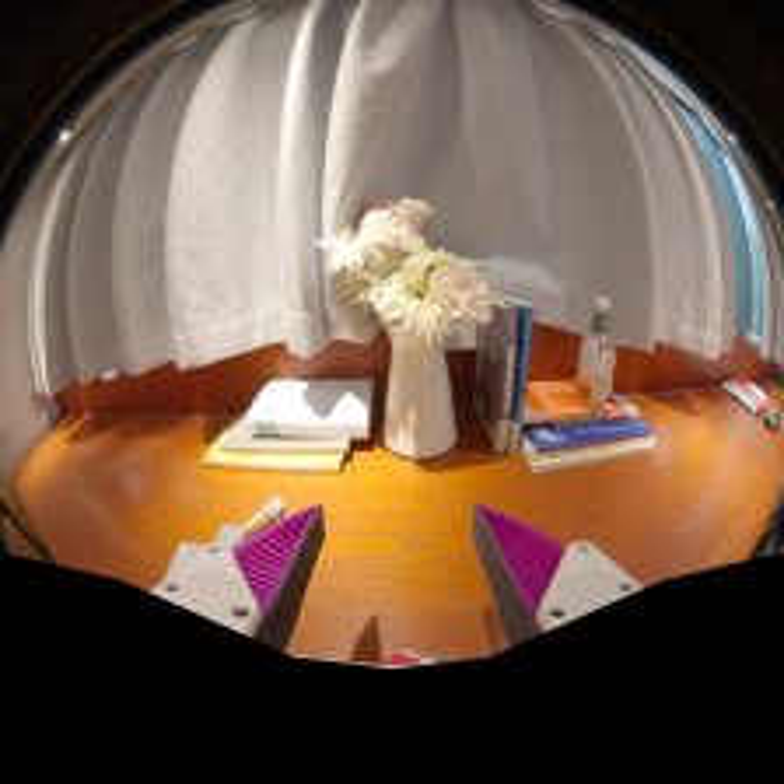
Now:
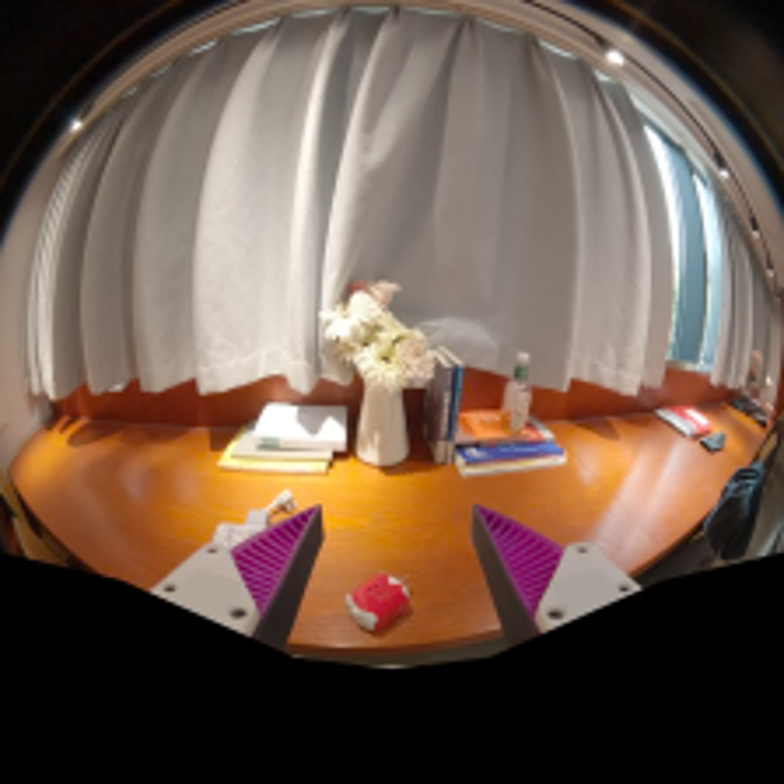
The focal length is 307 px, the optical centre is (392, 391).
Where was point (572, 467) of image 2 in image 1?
[663, 452]
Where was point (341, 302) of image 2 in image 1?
[349, 226]
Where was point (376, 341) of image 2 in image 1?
[401, 270]
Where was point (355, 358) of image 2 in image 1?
[371, 296]
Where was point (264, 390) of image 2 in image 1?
[266, 363]
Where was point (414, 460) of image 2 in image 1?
[465, 449]
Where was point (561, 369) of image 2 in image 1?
[646, 321]
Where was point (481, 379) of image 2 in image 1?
[547, 338]
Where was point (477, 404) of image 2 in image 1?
[543, 373]
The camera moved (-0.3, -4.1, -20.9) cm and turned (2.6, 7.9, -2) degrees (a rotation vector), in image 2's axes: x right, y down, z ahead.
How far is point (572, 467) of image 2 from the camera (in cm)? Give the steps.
Match in image 1: (663, 452)
Lens distortion: too large to triangulate
Depth by eye ~ 66.4 cm
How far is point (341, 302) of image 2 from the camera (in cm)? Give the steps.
Match in image 1: (349, 226)
Lens distortion: too large to triangulate
Depth by eye ~ 59.7 cm
